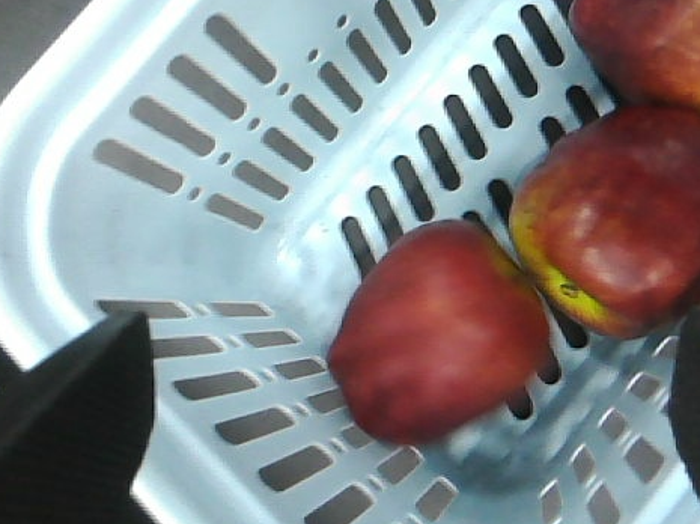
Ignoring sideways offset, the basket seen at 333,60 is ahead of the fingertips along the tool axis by 17.7 cm.
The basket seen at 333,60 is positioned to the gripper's left.
